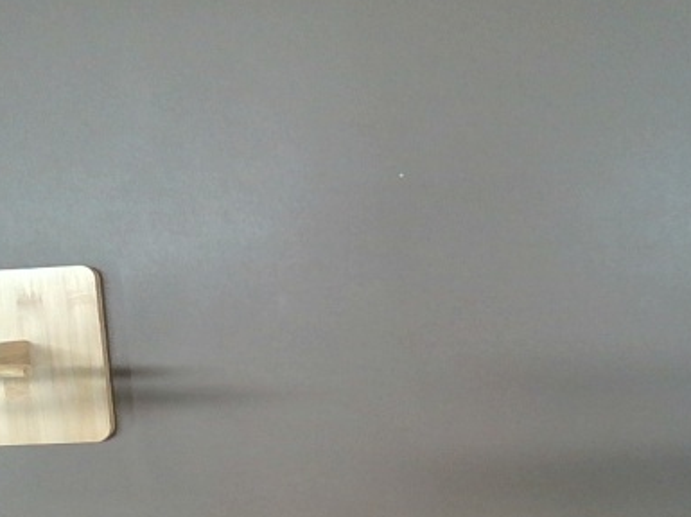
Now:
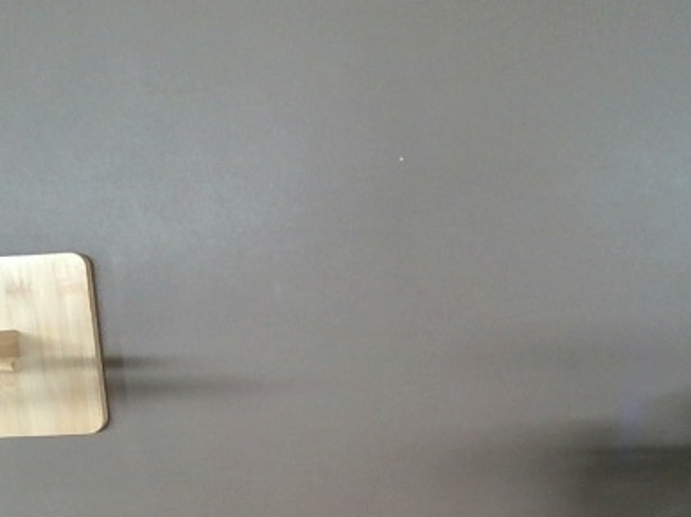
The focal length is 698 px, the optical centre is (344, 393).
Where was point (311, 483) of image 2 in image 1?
[313, 491]
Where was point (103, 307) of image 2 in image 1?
[111, 318]
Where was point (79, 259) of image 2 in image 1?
[89, 271]
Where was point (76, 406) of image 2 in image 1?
[84, 415]
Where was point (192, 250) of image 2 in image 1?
[199, 263]
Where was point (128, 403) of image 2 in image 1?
[134, 412]
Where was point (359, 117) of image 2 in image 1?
[361, 135]
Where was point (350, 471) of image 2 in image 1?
[352, 479]
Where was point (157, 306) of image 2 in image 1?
[163, 317]
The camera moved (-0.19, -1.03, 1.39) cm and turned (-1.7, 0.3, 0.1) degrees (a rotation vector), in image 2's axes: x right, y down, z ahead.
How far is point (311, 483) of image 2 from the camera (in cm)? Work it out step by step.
Same point in image 1: (313, 491)
Lens distortion: small
With the camera's turn undone = (313, 491) rotated by (1.7, -0.3, -0.1) degrees = (310, 470)
Parallax in y = 470 - 483 = -13 px
Pixels from centre = 470 - 393 = 77 px
Depth = (focal length · move down - pixels from centre · move ahead) / parallax = (698 · (-1.03) - 77 · 1.39) / (-13) = (-718.94 - 107.03) / (-13) = -825.97 / (-13) = 63.5 cm
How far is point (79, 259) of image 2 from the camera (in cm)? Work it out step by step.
Same point in image 1: (89, 271)
Lens distortion: small
With the camera's turn undone = (89, 271) rotated by (1.7, -0.3, -0.1) degrees = (83, 250)
Parallax in y = 250 - 259 = -9 px, too small to triangulate
Depth ≈ 59.7 cm
